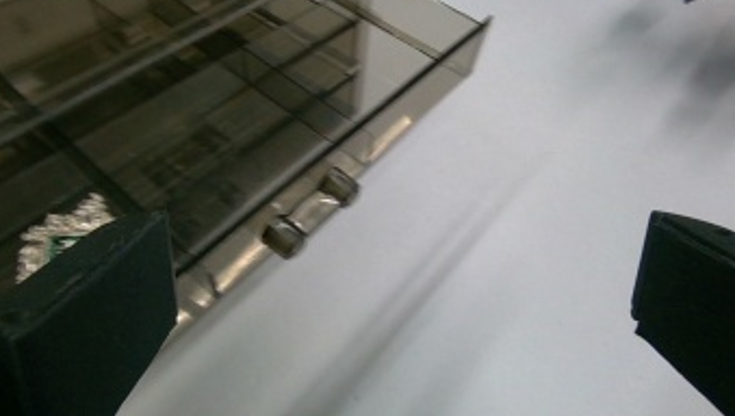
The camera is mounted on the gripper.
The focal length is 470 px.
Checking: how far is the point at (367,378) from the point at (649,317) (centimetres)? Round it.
14 cm.
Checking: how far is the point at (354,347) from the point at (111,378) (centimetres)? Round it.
15 cm.
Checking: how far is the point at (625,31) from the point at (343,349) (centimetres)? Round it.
35 cm.
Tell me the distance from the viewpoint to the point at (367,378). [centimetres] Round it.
21 cm.
